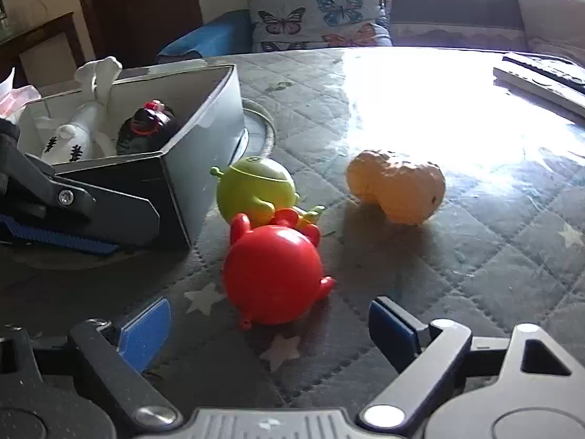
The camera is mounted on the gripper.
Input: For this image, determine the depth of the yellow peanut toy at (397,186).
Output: 22.3 cm.
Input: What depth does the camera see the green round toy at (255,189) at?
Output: I'd estimate 22.5 cm.
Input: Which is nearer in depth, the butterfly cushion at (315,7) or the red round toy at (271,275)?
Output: The red round toy is closer.
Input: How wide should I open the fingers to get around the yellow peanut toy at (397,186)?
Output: Best guess: 4.0 cm.
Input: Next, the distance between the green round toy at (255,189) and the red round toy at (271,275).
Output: Just about 6.5 cm.
